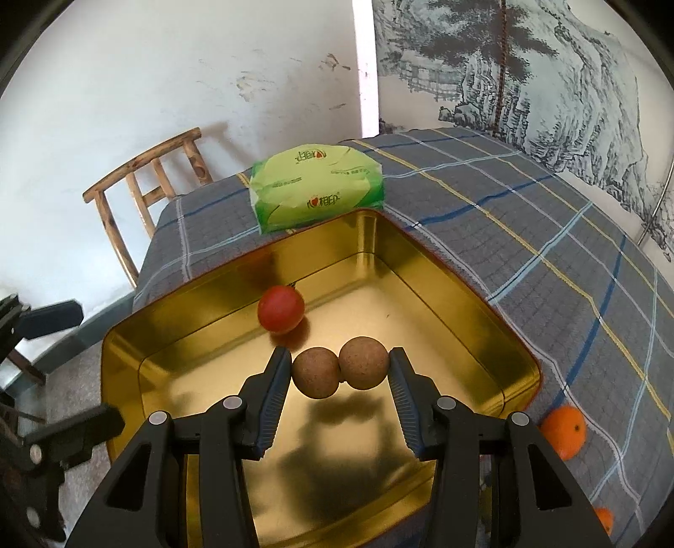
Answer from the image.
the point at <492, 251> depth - 0.23m
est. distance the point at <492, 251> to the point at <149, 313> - 0.30m
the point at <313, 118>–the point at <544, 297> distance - 0.96m
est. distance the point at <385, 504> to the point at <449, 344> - 0.12m
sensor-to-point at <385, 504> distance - 0.11m
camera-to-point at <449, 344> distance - 0.17m
